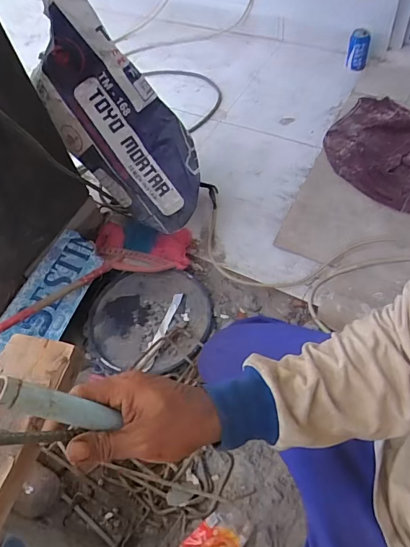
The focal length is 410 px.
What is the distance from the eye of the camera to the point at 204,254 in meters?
1.088

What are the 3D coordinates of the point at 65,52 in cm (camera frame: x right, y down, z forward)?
(-26.7, -42.3, 79.0)

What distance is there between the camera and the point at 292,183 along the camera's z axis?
118.9cm

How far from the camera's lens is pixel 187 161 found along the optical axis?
3.130ft

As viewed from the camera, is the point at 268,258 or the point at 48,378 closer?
the point at 48,378

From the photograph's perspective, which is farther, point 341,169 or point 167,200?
point 341,169

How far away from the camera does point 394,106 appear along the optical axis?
4.253 ft

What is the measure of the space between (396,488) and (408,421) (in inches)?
4.18

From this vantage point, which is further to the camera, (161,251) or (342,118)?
(342,118)

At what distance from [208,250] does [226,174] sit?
0.279m

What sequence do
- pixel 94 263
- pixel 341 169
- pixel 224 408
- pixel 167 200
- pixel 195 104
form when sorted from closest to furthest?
pixel 224 408 → pixel 167 200 → pixel 94 263 → pixel 341 169 → pixel 195 104

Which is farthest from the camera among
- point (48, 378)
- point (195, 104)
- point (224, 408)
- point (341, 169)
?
point (195, 104)

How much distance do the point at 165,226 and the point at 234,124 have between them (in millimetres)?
564

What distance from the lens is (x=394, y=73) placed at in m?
1.405

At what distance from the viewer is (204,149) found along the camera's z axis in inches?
50.65

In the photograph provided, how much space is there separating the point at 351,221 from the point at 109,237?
2.121 ft

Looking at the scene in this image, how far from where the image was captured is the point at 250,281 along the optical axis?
102.2cm

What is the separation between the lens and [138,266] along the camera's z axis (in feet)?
3.381

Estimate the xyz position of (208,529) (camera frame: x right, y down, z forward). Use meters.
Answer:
(0.006, 0.450, 0.727)

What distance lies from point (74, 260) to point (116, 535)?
0.598 meters

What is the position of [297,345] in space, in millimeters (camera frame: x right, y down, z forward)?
(156, 121, 696)

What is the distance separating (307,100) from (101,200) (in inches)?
31.23

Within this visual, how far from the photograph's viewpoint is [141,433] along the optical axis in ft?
1.090
